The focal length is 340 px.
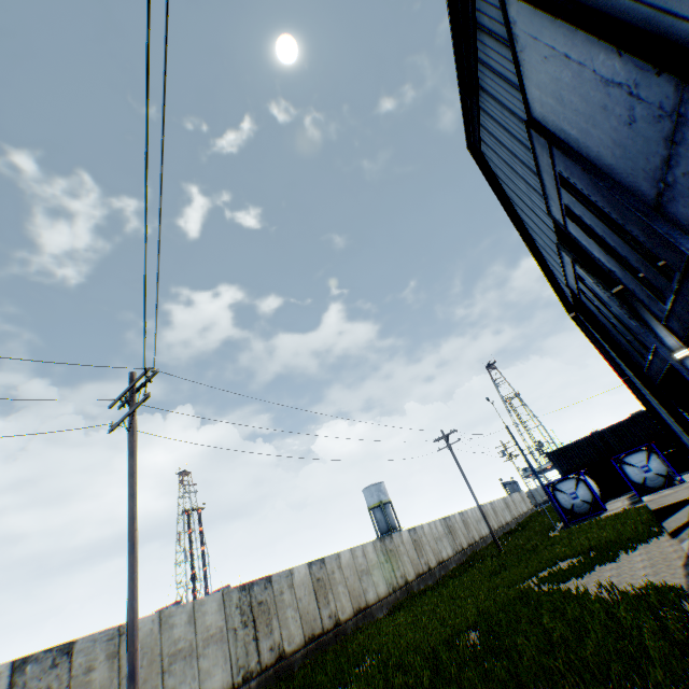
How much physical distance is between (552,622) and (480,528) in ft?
106

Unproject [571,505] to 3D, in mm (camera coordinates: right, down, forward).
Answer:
(17627, 12519, 26797)

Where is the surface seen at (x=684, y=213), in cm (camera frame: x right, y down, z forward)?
(632, -244, 641)

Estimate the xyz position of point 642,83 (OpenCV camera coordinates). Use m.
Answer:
(4.58, -4.01, 5.30)

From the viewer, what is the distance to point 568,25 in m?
5.59

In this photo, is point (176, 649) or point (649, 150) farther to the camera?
point (176, 649)

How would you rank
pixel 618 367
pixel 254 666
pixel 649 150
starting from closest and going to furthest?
1. pixel 649 150
2. pixel 254 666
3. pixel 618 367

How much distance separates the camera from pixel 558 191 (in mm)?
10664

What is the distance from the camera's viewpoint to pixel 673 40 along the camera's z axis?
442cm

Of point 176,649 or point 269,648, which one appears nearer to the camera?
point 176,649

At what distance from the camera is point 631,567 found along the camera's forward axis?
11273mm

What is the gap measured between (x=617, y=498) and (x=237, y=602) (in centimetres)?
3272

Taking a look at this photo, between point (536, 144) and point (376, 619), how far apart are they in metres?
21.2

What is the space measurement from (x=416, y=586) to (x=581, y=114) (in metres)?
25.6

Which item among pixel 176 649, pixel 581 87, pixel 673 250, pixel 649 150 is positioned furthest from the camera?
pixel 176 649

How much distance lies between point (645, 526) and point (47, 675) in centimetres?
2223

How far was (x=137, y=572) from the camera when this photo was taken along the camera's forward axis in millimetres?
7988

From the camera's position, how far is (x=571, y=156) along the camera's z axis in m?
8.49

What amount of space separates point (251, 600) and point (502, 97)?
65.9 ft

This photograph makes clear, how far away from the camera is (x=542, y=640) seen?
723 cm

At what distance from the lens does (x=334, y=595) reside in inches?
677

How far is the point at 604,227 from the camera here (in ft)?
31.1

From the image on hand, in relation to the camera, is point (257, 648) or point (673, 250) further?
point (257, 648)
